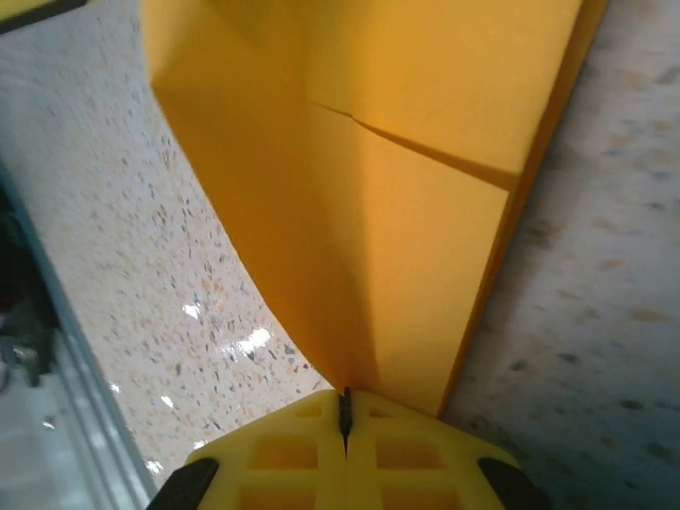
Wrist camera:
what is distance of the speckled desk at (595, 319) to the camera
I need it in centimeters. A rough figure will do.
Around 6 centimeters
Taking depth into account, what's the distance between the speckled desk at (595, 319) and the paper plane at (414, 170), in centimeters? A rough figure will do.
Around 4 centimeters
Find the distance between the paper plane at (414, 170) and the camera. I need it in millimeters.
Around 73 millimeters
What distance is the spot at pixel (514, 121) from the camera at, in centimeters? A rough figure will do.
Around 6 centimeters
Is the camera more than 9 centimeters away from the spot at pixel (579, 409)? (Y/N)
N
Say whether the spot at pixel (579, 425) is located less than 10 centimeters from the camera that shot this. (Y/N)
Y
